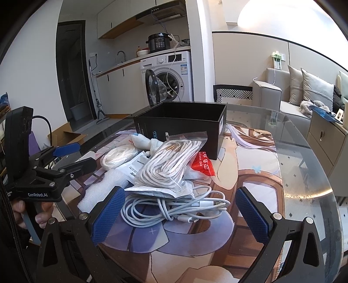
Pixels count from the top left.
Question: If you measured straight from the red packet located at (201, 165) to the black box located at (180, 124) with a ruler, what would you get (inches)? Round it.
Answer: About 3 inches apart.

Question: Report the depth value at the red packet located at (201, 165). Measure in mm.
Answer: Maybe 193 millimetres.

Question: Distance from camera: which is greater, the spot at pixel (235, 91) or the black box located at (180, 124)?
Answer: I'd go with the spot at pixel (235, 91).

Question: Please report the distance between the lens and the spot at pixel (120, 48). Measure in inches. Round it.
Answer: About 71 inches from the camera.

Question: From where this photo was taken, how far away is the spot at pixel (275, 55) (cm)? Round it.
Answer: Its depth is about 96 centimetres.

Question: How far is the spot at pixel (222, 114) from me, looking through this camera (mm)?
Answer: It's roughly 235 millimetres from the lens.

